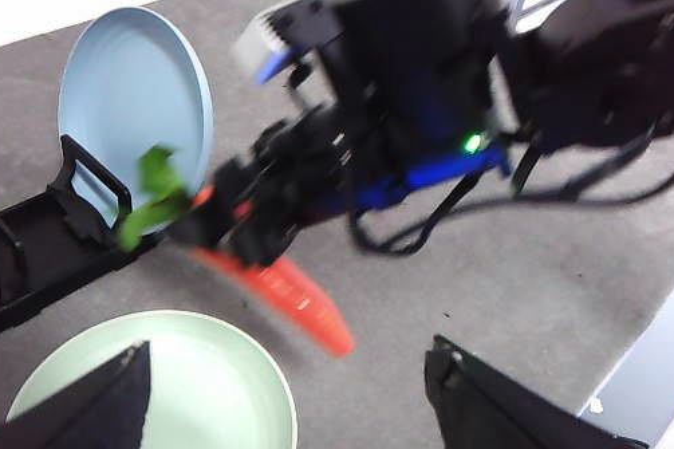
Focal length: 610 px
Does the green plate at (188, 444) lie closer than 800 mm to the tips of the claw?
Yes.
Along the approach direction, how far is the carrot at (290, 299) past the fingertips? Use mm.
308 mm.
Give me the side offset to the carrot at (290, 299), measured from the fingertips. Use mm.
Left: 1 mm.
